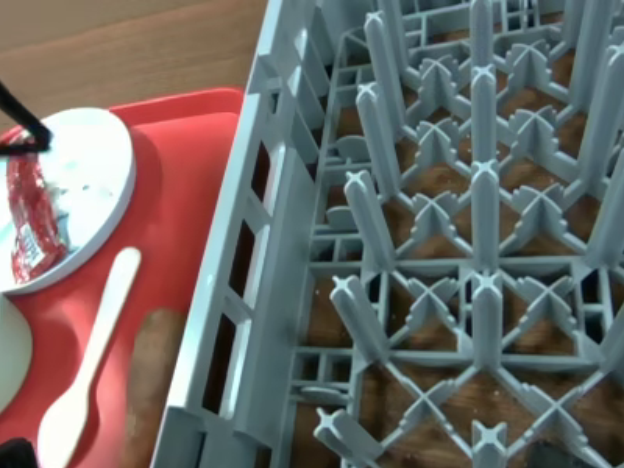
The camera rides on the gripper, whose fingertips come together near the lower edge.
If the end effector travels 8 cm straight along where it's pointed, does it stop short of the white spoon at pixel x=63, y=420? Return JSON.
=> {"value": true}
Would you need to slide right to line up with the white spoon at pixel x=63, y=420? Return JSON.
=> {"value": false}
